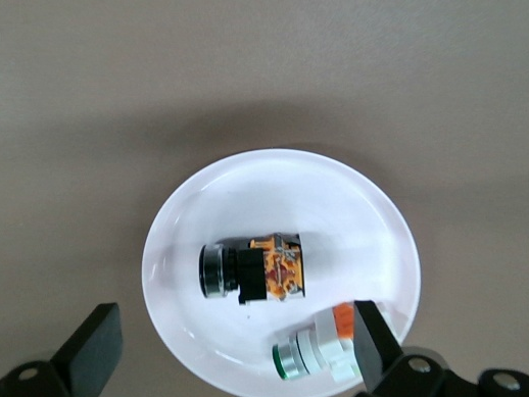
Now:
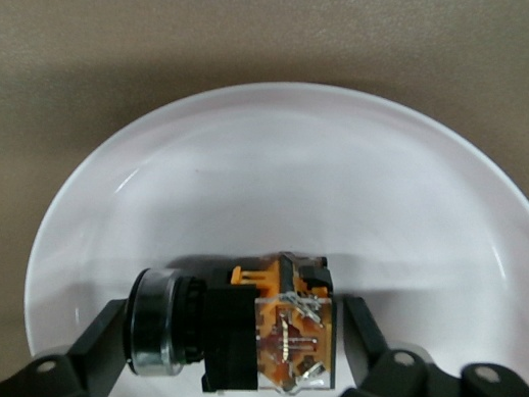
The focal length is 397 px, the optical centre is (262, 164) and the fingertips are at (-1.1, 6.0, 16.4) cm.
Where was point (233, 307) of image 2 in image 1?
[252, 258]
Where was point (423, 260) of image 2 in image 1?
[349, 232]
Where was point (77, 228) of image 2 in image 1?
[166, 225]
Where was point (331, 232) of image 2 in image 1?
[300, 219]
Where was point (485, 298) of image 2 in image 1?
[382, 251]
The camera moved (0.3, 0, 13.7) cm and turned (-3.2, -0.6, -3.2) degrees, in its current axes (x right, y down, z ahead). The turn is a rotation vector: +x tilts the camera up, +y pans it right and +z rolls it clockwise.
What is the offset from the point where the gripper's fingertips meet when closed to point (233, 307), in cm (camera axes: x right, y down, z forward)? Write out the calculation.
Same point in image 1: (252, 258)
Lens distortion: small
With the camera's turn undone = (252, 258) rotated by (3.2, 0.6, 3.2) degrees = (252, 234)
Disparity in y = 234 - 307 = -73 px
Pixels from centre = 234 - 164 = 70 px
Depth = (focal length * move down - pixels from centre * move ahead) / disparity = (397 * 0 - 70 * 13.7) / (-73) = (0 - 959) / (-73) = -959 / (-73) = 13.1 cm
Right of the camera = (x - centre x) * depth / focal length = (233 - 262) * 13.1 / 397 = -1.0 cm
Down from the camera = (y - centre y) * depth / focal length = (307 - 164) * 13.1 / 397 = 4.7 cm
Offset = (right, down, depth) - fingertips = (-1.0, 4.7, 13.1) - (-1.1, 6.0, 16.4) = (0.1, -1.3, -3.3) cm
If I closed now, would that point be between the fingertips? maybe
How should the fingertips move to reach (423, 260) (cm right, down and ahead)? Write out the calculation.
Same point in image 1: (349, 232)
Lens distortion: small
With the camera's turn undone = (349, 232) rotated by (3.2, 0.6, 3.2) degrees = (349, 214)
Disparity in x = 349 - 423 = -74 px
Pixels from centre = 349 - 262 = 87 px
Depth = (focal length * move right - pixels from centre * move ahead) / disparity = (397 * 0.3 - 87 * 13.7) / (-74) = (119.1 - 1191.9) / (-74) = -1072.8 / (-74) = 14.5 cm
Right of the camera = (x - centre x) * depth / focal length = (423 - 262) * 14.5 / 397 = 5.9 cm
Down from the camera = (y - centre y) * depth / focal length = (260 - 164) * 14.5 / 397 = 3.5 cm
Offset = (right, down, depth) - fingertips = (5.9, 3.5, 14.5) - (-1.1, 6.0, 16.4) = (7.0, -2.5, -1.9) cm
If I closed now, would that point be between the fingertips? no
